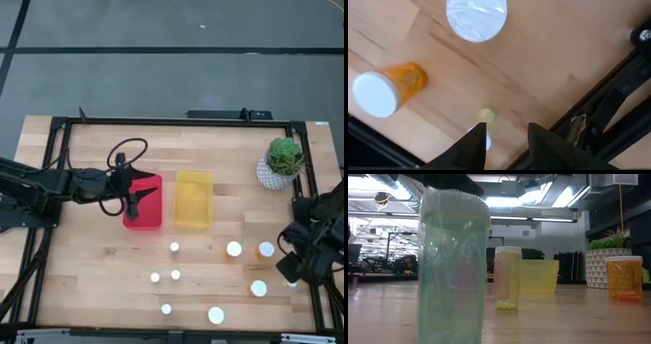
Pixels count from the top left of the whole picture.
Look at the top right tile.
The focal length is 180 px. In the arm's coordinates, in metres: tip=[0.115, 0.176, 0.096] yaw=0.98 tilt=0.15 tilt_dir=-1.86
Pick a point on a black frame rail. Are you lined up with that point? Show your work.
Black frame rail: at (603, 115)
Going straight down, the gripper lands at: (514, 79)
Gap right in the image ≈ 0.088 m
Gap up in the image ≈ -0.022 m
Image right, in the arm's axes = (cos(yaw), sin(yaw)) = (cos(0.98), sin(0.98)) = (0.557, 0.830)
Image up, in the arm's axes = (-sin(yaw), cos(yaw)) = (-0.830, 0.557)
Move = gap right × image right + gap up × image up = 0.088 × (0.557, 0.830) + (-0.022) × (-0.830, 0.557) = (0.067, 0.061) m
Target = tip + move = (0.115, 0.176) + (0.067, 0.061) = (0.182, 0.237) m
Length of the move = √(0.067² + 0.061²) = 0.091 m
Lined up (within 0.02 m)? 0.091 ≥ 0.02, so no
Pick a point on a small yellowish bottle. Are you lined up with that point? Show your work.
Small yellowish bottle: at (486, 115)
Going straight down, the gripper lands at: (514, 79)
Gap right in the image ≈ -0.035 m
Gap up in the image ≈ -0.047 m
Image right, in the arm's axes = (cos(yaw), sin(yaw)) = (cos(0.98), sin(0.98)) = (0.557, 0.830)
Image up, in the arm's axes = (-sin(yaw), cos(yaw)) = (-0.830, 0.557)
Move = gap right × image right + gap up × image up = -0.035 × (0.557, 0.830) + (-0.047) × (-0.830, 0.557) = (0.020, -0.055) m
Target = tip + move = (0.115, 0.176) + (0.020, -0.055) = (0.135, 0.121) m
Length of the move = √(0.020² + (-0.055)²) = 0.059 m
Lined up (within 0.02 m)? 0.059 ≥ 0.02, so no
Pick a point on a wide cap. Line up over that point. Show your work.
Wide cap: at (476, 20)
Going straight down, the gripper lands at: (514, 79)
Gap right in the image ≈ -0.029 m
Gap up in the image ≈ 0.063 m
Image right, in the arm's axes = (cos(yaw), sin(yaw)) = (cos(0.98), sin(0.98)) = (0.557, 0.830)
Image up, in the arm's axes = (-sin(yaw), cos(yaw)) = (-0.830, 0.557)
Move = gap right × image right + gap up × image up = -0.029 × (0.557, 0.830) + 0.063 × (-0.830, 0.557) = (-0.068, 0.011) m
Target = tip + move = (0.115, 0.176) + (-0.068, 0.011) = (0.047, 0.187) m
Length of the move = √((-0.068)² + 0.011²) = 0.069 m
Already lined up (within 0.02 m)? 0.069 ≥ 0.02, so no
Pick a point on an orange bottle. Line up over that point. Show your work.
Orange bottle: at (389, 90)
Going straight down, the gripper lands at: (514, 79)
Gap right in the image ≈ -0.108 m
Gap up in the image ≈ 0.007 m, after correcting for the viewing angle (in raw pixels, the point is below the landing spot)
Image right, in the arm's axes = (cos(yaw), sin(yaw)) = (cos(0.98), sin(0.98)) = (0.557, 0.830)
Image up, in the arm's axes = (-sin(yaw), cos(yaw)) = (-0.830, 0.557)
Move = gap right × image right + gap up × image up = -0.108 × (0.557, 0.830) + 0.007 × (-0.830, 0.557) = (-0.066, -0.086) m
Target = tip + move = (0.115, 0.176) + (-0.066, -0.086) = (0.049, 0.090) m
Length of the move = √((-0.066)² + (-0.086)²) = 0.108 m
Already lined up (within 0.02 m)? 0.108 ≥ 0.02, so no
